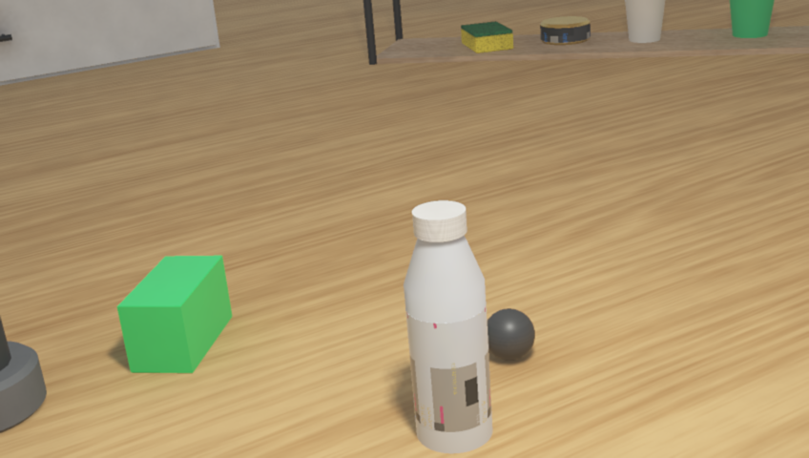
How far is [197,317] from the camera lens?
68.5 centimetres

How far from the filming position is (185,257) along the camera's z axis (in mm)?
739

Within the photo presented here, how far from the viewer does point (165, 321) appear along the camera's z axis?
0.663m

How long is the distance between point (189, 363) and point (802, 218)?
551 millimetres

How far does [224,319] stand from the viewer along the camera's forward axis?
73.9 cm

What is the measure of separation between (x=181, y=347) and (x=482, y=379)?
23.4 centimetres

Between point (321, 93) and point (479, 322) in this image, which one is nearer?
point (479, 322)

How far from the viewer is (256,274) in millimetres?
832

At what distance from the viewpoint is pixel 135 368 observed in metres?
0.682

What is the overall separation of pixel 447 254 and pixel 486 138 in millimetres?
654

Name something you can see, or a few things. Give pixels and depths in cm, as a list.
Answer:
- bottle (447, 333): 53.2 cm
- ball (509, 334): 63.7 cm

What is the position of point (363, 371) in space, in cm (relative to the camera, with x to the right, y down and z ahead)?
(-2.9, 9.9, 66.0)

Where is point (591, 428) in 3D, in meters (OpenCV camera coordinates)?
(0.114, 0.121, 0.574)

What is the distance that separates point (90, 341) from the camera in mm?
737

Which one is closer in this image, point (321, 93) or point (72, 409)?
point (72, 409)

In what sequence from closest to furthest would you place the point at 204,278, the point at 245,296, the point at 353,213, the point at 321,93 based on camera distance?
1. the point at 204,278
2. the point at 245,296
3. the point at 353,213
4. the point at 321,93

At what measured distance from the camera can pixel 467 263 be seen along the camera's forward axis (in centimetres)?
53.0

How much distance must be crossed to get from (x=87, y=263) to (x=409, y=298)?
1.512ft
